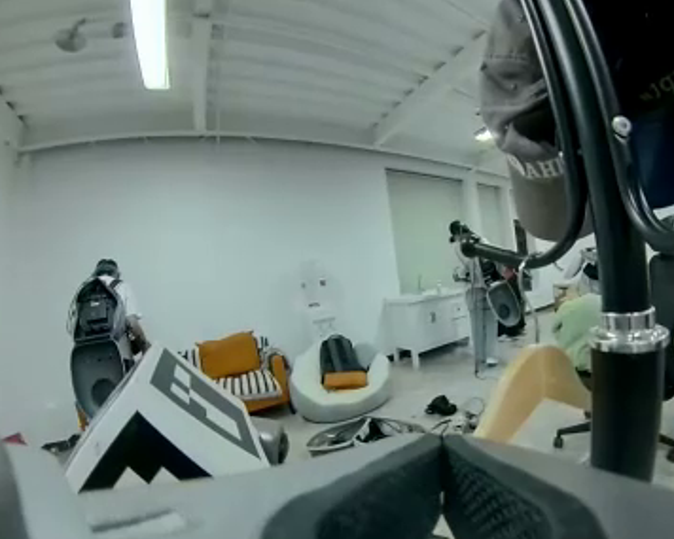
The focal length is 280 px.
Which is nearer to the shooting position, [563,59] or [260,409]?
[563,59]

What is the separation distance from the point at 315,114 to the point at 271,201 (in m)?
1.078

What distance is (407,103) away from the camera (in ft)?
9.111

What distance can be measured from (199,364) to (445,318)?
8.816 feet

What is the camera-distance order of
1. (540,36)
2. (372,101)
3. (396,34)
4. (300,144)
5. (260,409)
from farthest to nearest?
1. (300,144)
2. (372,101)
3. (260,409)
4. (396,34)
5. (540,36)

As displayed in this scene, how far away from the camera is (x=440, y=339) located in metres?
3.210

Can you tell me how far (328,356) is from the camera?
2698mm

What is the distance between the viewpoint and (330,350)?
273.0cm

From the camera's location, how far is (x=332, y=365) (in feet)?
8.558

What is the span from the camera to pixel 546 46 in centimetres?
14.7

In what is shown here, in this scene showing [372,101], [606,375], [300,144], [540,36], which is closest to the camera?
[606,375]

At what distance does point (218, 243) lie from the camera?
3026 mm

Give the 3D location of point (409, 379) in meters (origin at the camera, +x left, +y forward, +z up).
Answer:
(-0.693, 2.727, -1.122)

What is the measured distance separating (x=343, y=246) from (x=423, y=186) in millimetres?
1531

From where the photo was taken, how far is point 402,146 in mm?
3600

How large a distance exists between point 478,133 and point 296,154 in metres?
2.112

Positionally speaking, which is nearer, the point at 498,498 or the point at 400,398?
the point at 498,498

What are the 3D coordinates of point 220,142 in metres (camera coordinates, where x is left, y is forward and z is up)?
(1.306, 3.126, 1.345)

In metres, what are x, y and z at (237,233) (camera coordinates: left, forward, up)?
(1.028, 3.092, 0.369)

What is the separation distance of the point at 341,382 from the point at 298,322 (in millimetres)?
937

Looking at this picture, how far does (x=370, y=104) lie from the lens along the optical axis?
3012 millimetres

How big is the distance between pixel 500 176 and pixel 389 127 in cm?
256.4

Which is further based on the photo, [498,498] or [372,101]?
[372,101]
